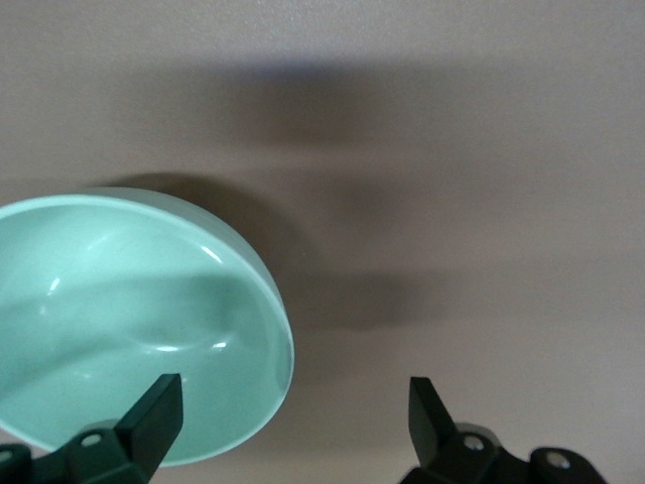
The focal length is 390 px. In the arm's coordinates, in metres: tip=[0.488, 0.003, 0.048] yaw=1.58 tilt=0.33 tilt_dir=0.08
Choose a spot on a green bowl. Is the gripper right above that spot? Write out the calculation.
Green bowl: pixel (128, 286)
Where the gripper would land: (301, 314)
Offset right in the image ≈ -0.083 m
Offset up in the image ≈ 0.025 m
Image right, in the arm's axes = (cos(yaw), sin(yaw)) = (cos(1.58), sin(1.58)) = (-0.009, 1.000)
Image up, in the arm's axes = (-sin(yaw), cos(yaw)) = (-1.000, -0.009)
Move = offset right * image right + offset up * image up = -0.083 * (-0.009, 1.000) + 0.025 * (-1.000, -0.009) = (-0.024, -0.083) m
New position = tip + move = (0.488, 0.003) + (-0.024, -0.083) = (0.464, -0.080) m
Length of the move = sqrt((-0.024)^2 + (-0.083)^2) = 0.086 m
Lined up (within 0.02 m)? 0.086 >= 0.02, so no
